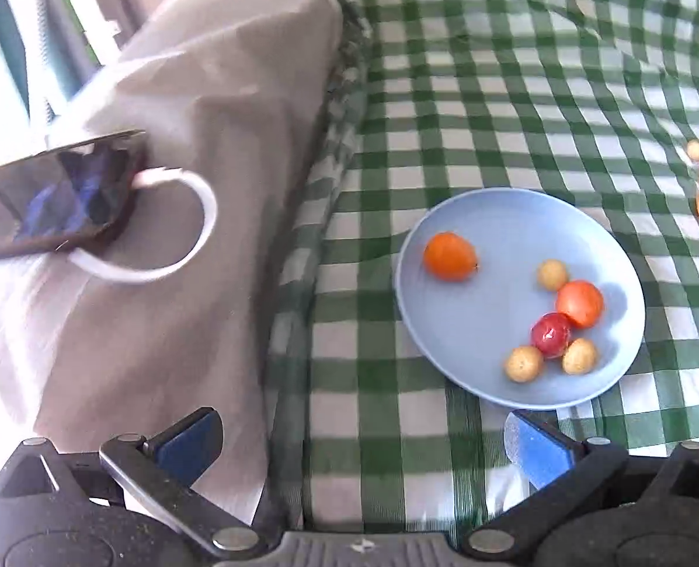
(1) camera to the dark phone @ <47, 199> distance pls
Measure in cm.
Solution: 19.6 cm
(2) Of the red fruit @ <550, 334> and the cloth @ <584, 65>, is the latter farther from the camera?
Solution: yes
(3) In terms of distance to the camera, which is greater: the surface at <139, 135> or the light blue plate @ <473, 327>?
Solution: the light blue plate @ <473, 327>
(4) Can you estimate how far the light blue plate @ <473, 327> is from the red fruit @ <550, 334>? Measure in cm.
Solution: 5.8 cm
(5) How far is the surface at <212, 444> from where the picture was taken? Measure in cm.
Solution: 12.3 cm
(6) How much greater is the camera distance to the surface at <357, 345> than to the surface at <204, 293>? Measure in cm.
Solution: 9.6 cm
